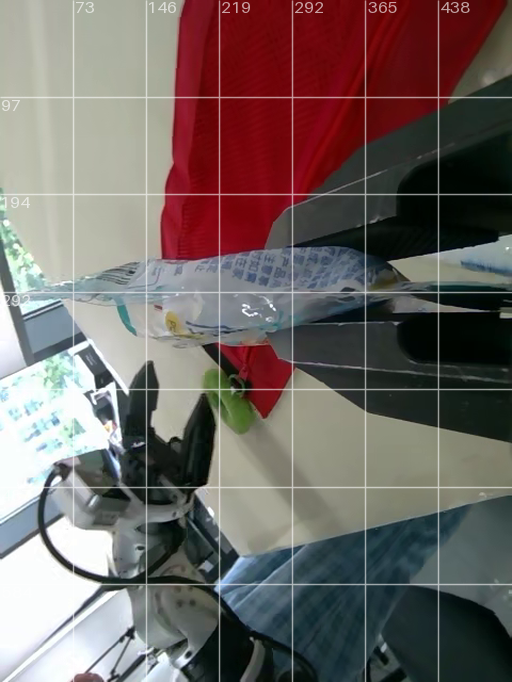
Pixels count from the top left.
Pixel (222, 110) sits 26.3 centimeters from the camera.
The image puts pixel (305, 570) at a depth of 74.5 centimeters.
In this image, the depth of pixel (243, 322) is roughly 7.0 centimeters.
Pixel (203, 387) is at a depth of 42.9 centimeters.
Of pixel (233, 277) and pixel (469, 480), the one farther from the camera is pixel (469, 480).
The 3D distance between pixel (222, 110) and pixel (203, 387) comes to 25.9 centimeters.
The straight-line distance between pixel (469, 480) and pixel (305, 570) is 58.1 centimeters.
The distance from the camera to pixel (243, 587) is 77.0 centimeters.
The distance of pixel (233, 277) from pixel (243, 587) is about 85.1 centimeters.
